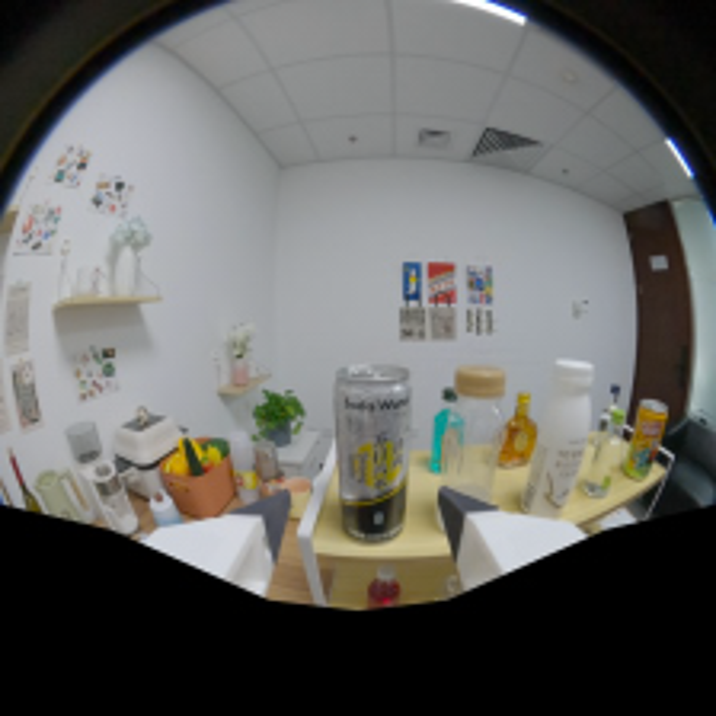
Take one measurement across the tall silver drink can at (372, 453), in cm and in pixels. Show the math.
True size ≈ 4.9 cm
Opposite edges: (337, 453), (407, 453)
Size in the image = 407 - 337 = 70 px
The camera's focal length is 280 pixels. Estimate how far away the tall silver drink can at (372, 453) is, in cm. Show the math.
Distance = focal length * true size / size in the image = 280 * 4.9 / 70 = 19.6 cm
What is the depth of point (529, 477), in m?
0.210
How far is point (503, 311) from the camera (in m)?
1.861
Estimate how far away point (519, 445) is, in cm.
28.9
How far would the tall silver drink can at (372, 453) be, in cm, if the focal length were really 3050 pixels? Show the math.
Distance = focal length * true size / size in the image = 3050 * 4.9 / 70 = 213.5 cm
